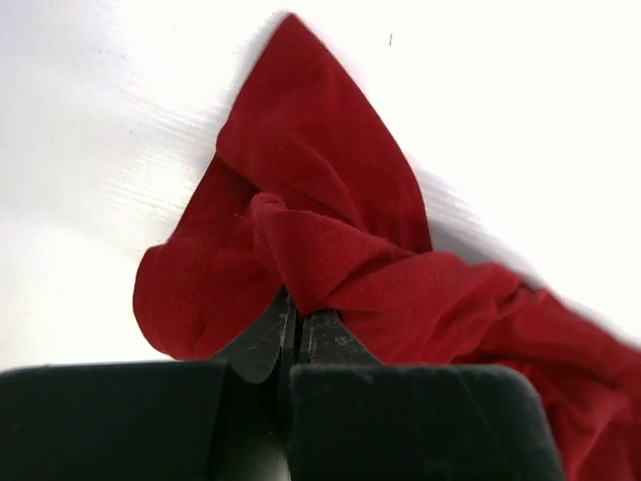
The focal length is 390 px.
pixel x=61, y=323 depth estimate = 11 inches.
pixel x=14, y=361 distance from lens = 11 inches.
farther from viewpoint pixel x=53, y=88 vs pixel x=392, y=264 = Pixel x=53, y=88.
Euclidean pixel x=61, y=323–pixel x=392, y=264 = 10 inches.
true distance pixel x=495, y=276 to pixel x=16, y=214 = 12 inches.
